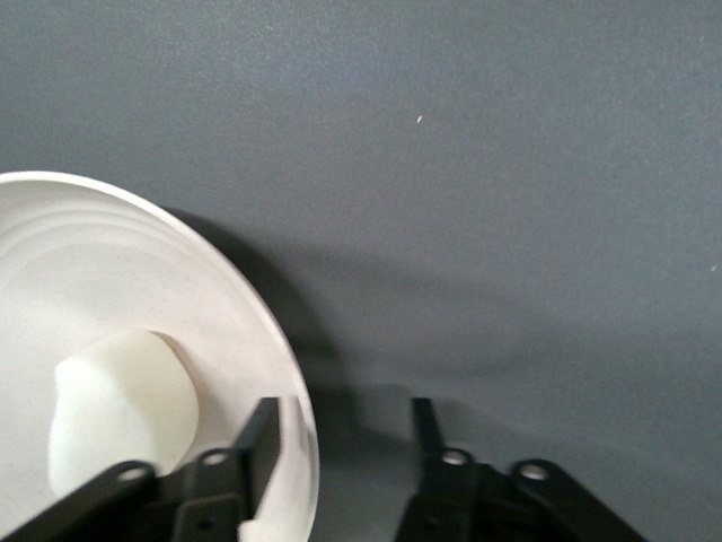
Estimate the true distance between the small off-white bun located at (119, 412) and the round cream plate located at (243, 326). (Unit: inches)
2.0 inches
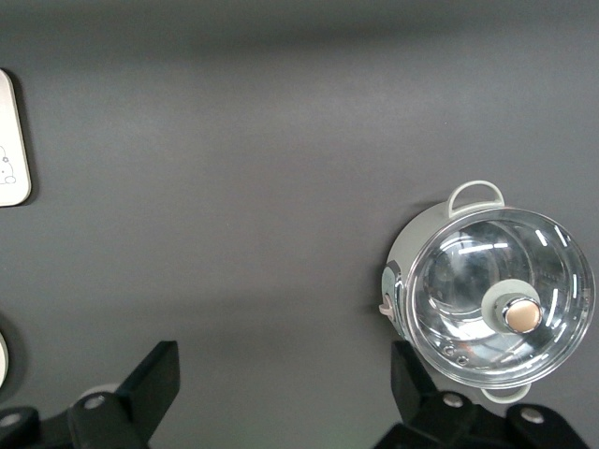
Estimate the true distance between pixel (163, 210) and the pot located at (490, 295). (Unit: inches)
19.6 inches
